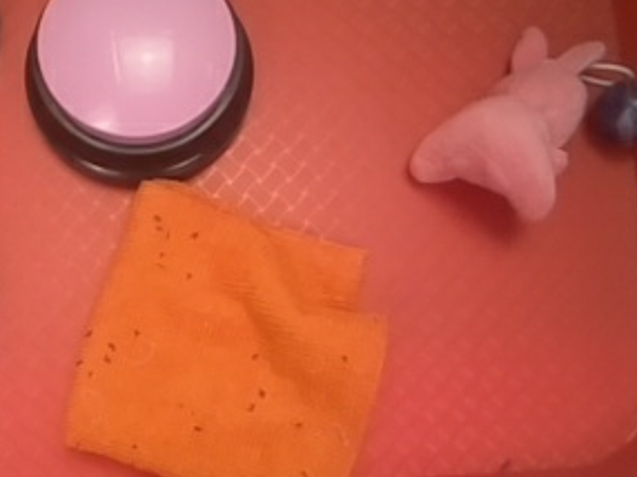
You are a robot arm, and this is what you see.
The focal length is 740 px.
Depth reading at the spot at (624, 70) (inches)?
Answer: Roughly 12.7in from the viewpoint.
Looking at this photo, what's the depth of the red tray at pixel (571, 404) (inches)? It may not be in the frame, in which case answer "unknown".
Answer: It's 11.9in away.
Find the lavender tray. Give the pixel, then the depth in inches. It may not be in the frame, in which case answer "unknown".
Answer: unknown
